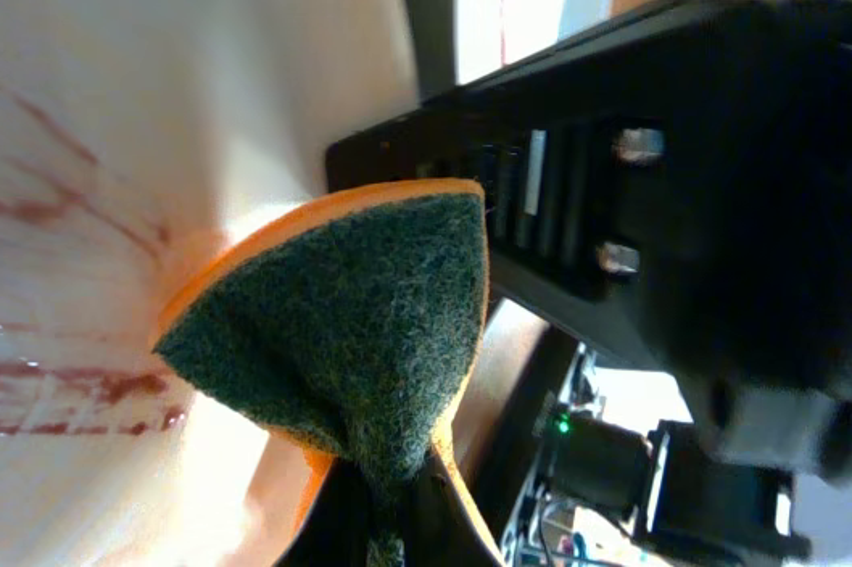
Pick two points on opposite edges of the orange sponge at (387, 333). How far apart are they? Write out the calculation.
Real size ≈ 4.6 cm
Edge pixels: (286, 434), (485, 236)
Size in the image = √((485 − 286)² + (434 − 236)²) = 281 px
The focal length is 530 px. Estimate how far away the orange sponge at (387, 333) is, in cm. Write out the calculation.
Distance = focal length × real size / size in the image = 530 × 4.6 / 281 = 8.7 cm
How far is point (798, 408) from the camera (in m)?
0.079
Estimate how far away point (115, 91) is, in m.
0.077
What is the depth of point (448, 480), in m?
0.074
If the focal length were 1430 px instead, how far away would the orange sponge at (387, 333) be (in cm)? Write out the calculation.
Distance = focal length × real size / size in the image = 1430 × 4.6 / 281 = 23.4 cm
